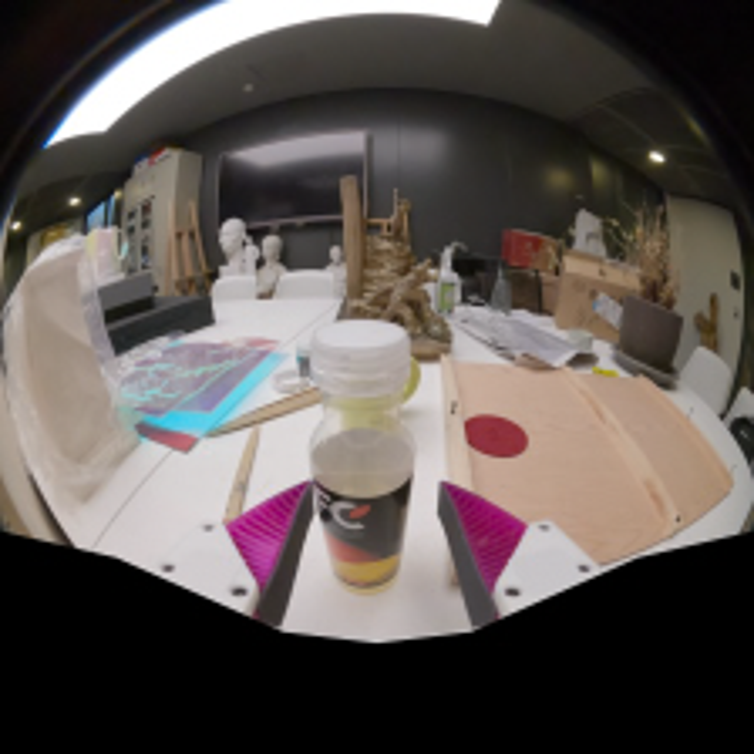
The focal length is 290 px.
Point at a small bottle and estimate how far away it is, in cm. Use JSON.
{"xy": [361, 452], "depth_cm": 11.8}
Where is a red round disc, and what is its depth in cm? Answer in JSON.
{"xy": [489, 435], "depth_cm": 35.3}
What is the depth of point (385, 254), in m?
0.692
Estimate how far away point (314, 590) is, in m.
0.173
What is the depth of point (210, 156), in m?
2.038
